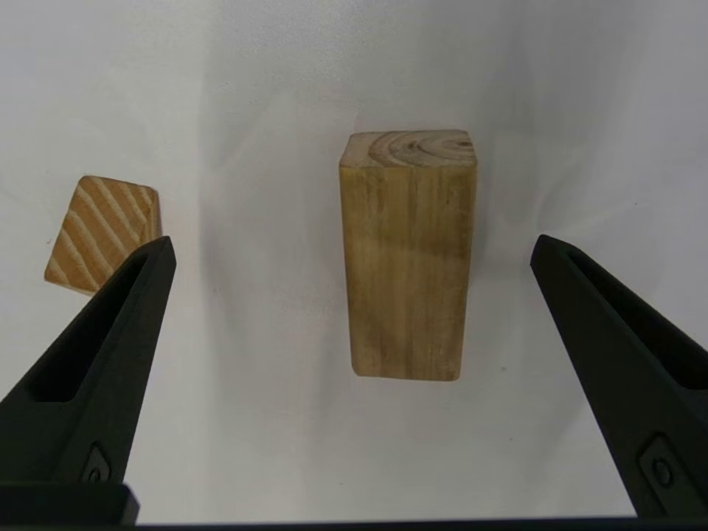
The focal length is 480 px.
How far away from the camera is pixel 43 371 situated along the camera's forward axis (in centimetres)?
7.5

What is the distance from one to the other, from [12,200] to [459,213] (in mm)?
141

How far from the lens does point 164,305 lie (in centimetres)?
11.0

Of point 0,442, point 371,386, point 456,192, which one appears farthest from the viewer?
point 371,386

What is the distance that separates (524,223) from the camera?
0.437 feet

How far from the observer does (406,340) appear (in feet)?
0.393

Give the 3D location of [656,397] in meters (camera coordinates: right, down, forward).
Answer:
(0.049, 0.022, 0.079)

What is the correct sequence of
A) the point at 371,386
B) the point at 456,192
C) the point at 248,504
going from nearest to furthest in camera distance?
1. the point at 456,192
2. the point at 371,386
3. the point at 248,504

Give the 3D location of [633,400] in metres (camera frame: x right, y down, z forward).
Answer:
(0.049, 0.024, 0.085)

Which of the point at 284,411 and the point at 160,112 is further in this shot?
the point at 284,411

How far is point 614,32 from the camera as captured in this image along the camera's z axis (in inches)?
4.29

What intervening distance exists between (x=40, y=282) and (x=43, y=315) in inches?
0.60

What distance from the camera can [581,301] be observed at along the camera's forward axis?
0.101 m

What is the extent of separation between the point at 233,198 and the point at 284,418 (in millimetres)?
92

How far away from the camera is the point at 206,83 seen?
12.3cm

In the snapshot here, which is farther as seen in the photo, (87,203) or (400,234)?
(87,203)

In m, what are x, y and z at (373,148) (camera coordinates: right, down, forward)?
(0.004, -0.027, 0.112)

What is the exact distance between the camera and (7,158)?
14.0 centimetres

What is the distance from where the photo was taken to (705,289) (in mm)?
137

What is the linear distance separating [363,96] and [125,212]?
0.254 feet

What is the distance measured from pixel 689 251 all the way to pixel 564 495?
0.353ft
